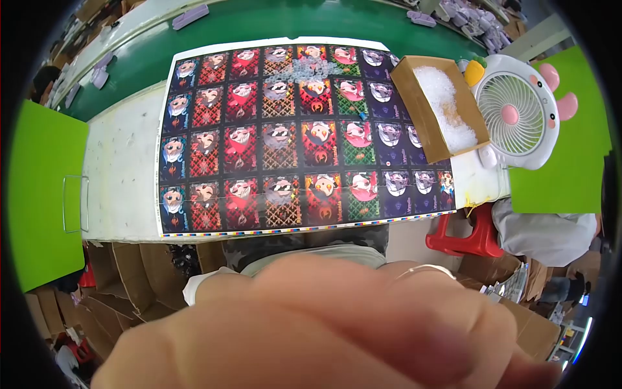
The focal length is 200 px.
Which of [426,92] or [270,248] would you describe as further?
[270,248]

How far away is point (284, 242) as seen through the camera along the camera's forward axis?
0.450 metres

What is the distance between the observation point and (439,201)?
0.340 meters

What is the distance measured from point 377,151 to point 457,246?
95.4 centimetres

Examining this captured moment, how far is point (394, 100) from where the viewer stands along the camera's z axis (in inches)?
13.27

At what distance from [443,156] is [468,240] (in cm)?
82.6

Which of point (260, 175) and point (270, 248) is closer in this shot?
point (260, 175)

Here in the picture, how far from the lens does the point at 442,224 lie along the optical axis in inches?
38.29

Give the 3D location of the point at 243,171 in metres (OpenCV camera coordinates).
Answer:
(-0.112, -0.045, 0.308)

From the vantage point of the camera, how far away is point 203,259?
1.491ft

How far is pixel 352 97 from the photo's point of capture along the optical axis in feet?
1.072

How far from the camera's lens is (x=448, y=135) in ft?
0.994

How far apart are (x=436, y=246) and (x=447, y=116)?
3.122ft

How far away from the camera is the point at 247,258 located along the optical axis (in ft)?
1.383

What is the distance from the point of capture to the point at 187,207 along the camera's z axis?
0.294m

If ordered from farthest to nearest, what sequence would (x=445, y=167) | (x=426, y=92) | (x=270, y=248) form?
(x=270, y=248) > (x=445, y=167) > (x=426, y=92)

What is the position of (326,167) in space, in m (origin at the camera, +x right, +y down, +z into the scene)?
(0.022, -0.052, 0.322)

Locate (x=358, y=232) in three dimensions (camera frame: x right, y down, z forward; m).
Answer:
(0.107, 0.078, 0.457)

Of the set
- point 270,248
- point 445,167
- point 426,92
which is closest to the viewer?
point 426,92

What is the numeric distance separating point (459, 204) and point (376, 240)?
21.7 cm

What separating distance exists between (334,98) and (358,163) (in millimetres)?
125

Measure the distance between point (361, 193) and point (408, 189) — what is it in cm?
9.4
